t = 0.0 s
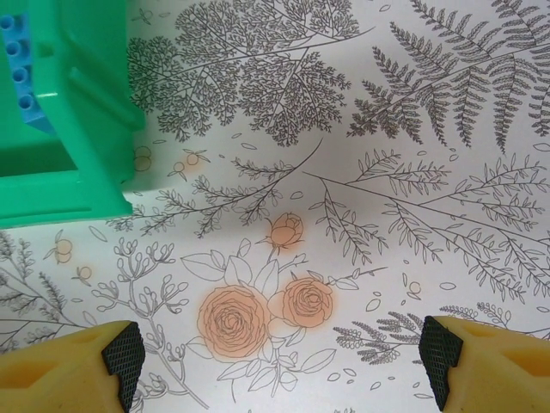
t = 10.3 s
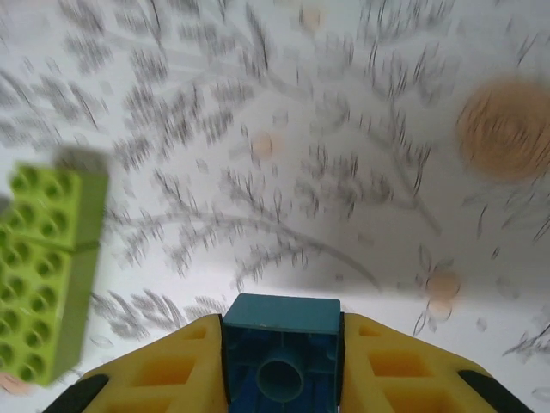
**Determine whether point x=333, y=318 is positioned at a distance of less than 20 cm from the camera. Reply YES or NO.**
YES

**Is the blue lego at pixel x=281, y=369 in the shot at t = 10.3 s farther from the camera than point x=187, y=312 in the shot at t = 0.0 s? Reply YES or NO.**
NO

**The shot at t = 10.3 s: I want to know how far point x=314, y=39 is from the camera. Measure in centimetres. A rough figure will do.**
14 cm

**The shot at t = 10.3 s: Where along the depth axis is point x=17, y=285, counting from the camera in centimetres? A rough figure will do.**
15 cm

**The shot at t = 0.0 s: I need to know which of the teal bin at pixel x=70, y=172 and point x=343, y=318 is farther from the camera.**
Point x=343, y=318

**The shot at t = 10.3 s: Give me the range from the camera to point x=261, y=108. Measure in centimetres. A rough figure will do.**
14 cm

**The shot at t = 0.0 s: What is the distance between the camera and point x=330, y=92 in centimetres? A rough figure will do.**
19 cm

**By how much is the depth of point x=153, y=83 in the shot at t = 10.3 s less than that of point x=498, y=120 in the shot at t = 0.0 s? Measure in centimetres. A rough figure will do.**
3 cm

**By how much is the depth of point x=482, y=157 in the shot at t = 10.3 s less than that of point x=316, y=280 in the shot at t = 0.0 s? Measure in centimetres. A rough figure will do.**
5 cm

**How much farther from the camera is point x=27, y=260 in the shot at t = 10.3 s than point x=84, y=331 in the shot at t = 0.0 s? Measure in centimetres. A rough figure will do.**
6 cm

